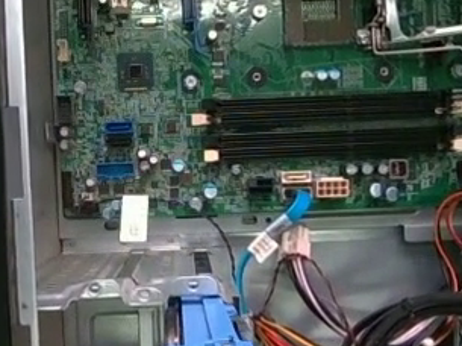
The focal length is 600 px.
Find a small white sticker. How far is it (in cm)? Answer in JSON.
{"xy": [132, 216], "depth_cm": 29.9}
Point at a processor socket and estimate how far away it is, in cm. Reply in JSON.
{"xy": [315, 9], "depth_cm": 35.2}
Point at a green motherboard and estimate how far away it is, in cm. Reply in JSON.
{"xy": [290, 32], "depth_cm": 35.2}
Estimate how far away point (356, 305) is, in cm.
36.6
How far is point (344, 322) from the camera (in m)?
0.33
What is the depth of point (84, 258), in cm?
33.7
